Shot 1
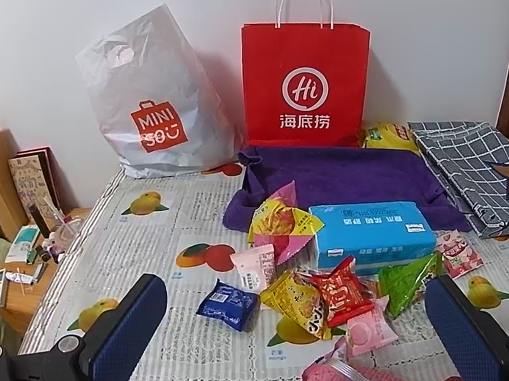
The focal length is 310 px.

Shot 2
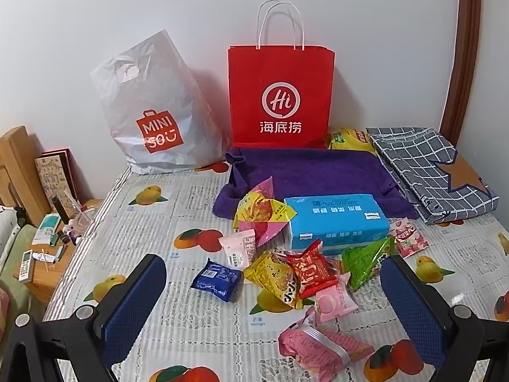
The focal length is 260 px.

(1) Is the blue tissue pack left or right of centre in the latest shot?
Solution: Right
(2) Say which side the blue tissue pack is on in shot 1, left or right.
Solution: Right
